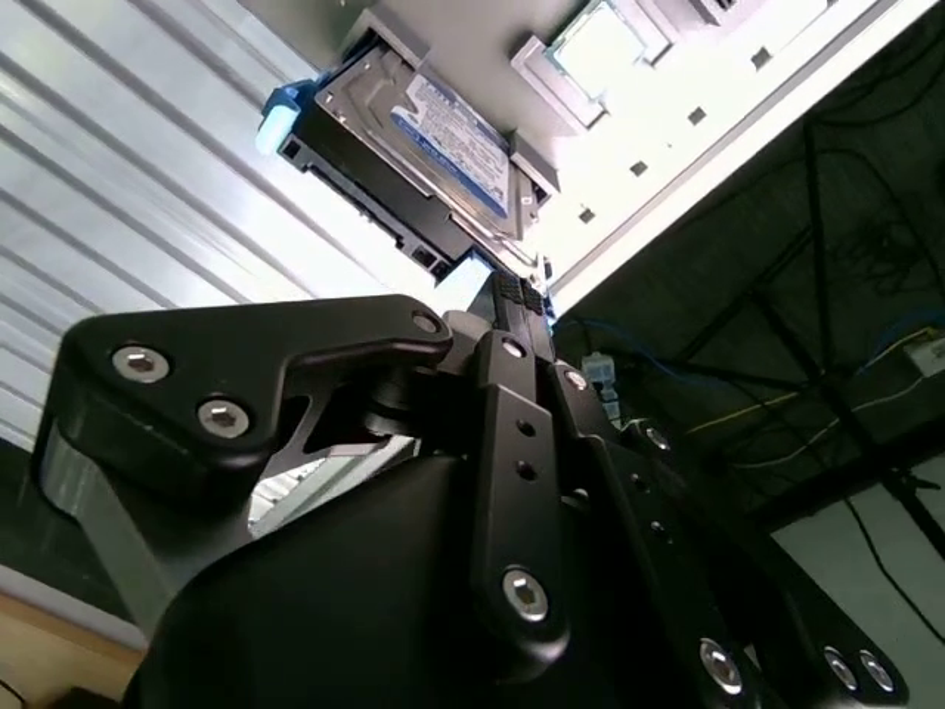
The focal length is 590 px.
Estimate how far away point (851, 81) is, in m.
1.048
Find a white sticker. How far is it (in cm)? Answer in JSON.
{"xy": [445, 126], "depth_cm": 24.9}
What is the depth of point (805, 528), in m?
1.553
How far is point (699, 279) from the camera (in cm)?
126.1
